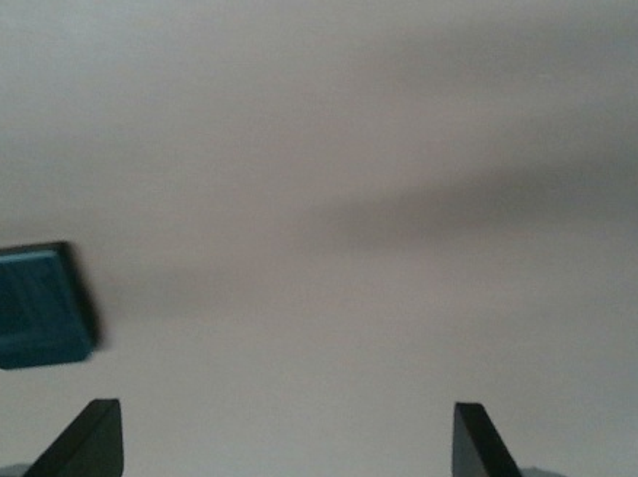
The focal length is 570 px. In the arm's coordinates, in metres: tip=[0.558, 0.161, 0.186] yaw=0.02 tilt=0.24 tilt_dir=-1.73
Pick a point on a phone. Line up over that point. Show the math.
Phone: at (22, 304)
Where the gripper would land: (322, 199)
Error right in the image: about -0.194 m
Error up in the image: about -0.067 m
Image right, in the arm's axes = (cos(yaw), sin(yaw)) = (cos(0.02), sin(0.02)) = (1.000, 0.020)
Image up, in the arm's axes = (-sin(yaw), cos(yaw)) = (-0.020, 1.000)
Move = error right * image right + error up * image up = -0.194 * (1.000, 0.020) + (-0.067) * (-0.020, 1.000) = (-0.193, -0.071) m
New position = tip + move = (0.558, 0.161) + (-0.193, -0.071) = (0.365, 0.090) m
Distance to move = sqrt((-0.193)^2 + (-0.071)^2) = 0.206 m
Lined up already (within 0.02 m)? 0.206 >= 0.02, so no
